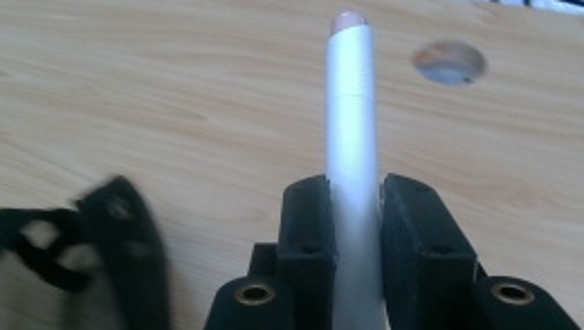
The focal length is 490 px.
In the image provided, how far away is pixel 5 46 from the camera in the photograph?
418 millimetres

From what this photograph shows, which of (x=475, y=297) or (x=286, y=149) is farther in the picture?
(x=286, y=149)

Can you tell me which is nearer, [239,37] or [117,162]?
[117,162]

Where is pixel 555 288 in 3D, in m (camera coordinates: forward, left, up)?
(0.224, -0.126, -0.059)

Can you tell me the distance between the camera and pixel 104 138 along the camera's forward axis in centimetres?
32.8

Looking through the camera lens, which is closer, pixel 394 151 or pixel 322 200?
pixel 322 200

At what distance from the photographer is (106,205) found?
0.690 feet

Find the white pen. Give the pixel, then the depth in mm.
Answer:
(356, 187), 110 mm

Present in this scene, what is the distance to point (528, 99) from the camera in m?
0.311

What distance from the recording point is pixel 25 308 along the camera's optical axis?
0.247m

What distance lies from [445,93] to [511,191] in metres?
0.087

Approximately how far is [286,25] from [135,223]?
0.784 feet

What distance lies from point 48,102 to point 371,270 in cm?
33.2

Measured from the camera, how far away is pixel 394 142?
298 millimetres

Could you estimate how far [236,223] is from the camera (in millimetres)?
270

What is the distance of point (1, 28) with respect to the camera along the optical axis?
437 mm

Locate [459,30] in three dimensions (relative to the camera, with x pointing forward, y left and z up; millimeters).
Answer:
(366, -125, 100)

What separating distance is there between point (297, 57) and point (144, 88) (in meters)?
0.113
